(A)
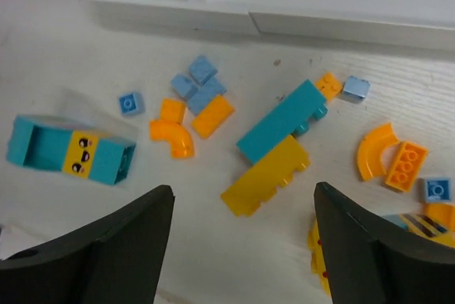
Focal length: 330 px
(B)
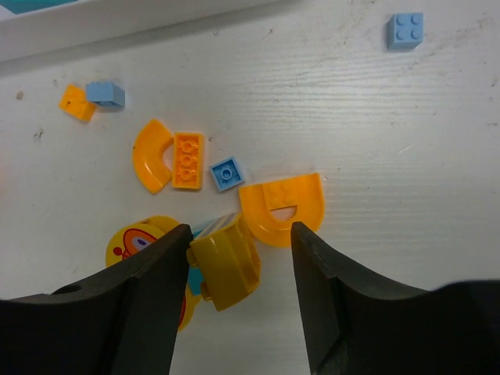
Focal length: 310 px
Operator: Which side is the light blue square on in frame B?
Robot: Right.
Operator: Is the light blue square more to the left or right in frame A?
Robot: Left.
